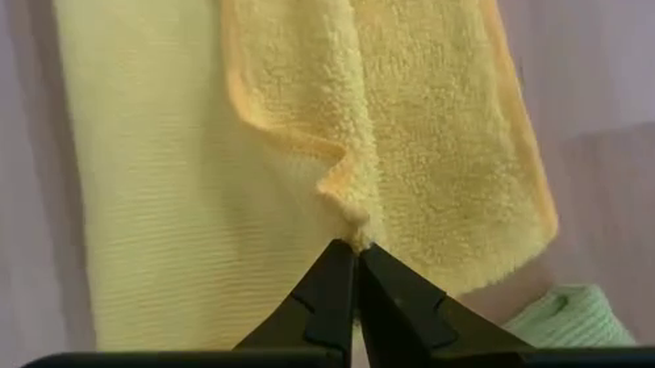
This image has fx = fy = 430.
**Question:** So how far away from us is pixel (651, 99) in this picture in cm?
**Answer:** 12.9 centimetres

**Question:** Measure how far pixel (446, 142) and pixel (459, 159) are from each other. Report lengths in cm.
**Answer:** 0.6 centimetres

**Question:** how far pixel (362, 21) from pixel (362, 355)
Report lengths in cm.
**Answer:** 10.3 centimetres

